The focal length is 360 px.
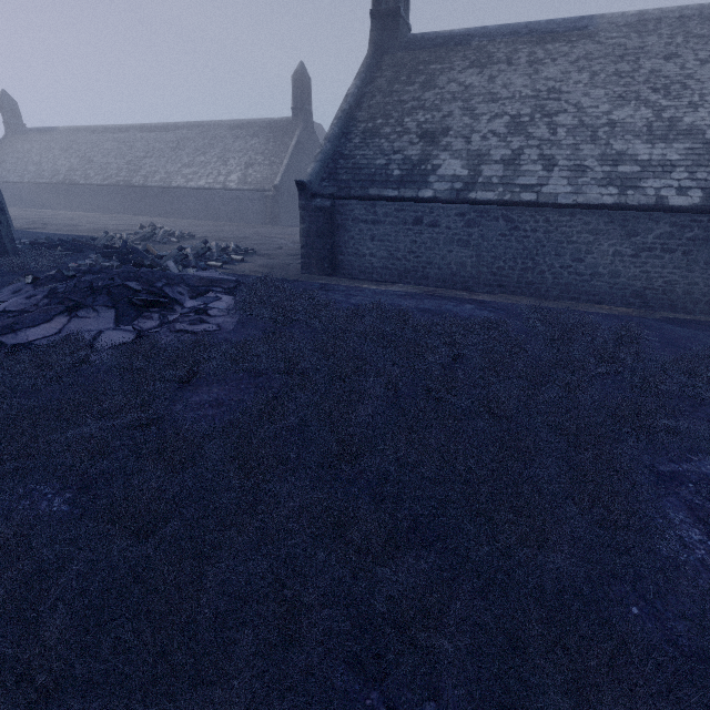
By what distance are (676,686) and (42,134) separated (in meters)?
65.1

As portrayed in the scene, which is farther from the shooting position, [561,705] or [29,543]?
[29,543]

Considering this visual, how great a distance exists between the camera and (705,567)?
9.61 ft

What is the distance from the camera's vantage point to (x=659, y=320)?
9797 millimetres

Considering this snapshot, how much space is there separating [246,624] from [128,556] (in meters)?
1.22

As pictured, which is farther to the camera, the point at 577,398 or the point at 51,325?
the point at 51,325

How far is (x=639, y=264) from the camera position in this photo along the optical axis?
405 inches

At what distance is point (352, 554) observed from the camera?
3023 millimetres

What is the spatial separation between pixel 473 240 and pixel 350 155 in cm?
558

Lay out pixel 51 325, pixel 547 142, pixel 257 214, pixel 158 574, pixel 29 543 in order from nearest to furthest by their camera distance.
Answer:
pixel 158 574
pixel 29 543
pixel 51 325
pixel 547 142
pixel 257 214

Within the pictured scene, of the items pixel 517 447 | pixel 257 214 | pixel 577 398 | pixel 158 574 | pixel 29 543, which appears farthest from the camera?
pixel 257 214

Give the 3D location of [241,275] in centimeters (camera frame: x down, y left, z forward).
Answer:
(-296, 425, 1327)

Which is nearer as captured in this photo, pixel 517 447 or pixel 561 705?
pixel 561 705

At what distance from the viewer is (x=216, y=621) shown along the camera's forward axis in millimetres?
2316

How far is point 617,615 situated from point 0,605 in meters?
4.46

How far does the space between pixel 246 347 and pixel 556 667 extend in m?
5.79

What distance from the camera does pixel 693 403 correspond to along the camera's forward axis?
19.1ft

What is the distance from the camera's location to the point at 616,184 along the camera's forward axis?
10.0 m

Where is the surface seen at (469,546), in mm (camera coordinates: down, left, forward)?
(1629, -977, 3021)

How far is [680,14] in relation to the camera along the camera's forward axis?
484 inches

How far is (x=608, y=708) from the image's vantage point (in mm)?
2061

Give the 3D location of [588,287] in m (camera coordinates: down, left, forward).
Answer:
(-2.07, -7.21, 10.95)

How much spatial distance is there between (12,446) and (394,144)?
13321 mm
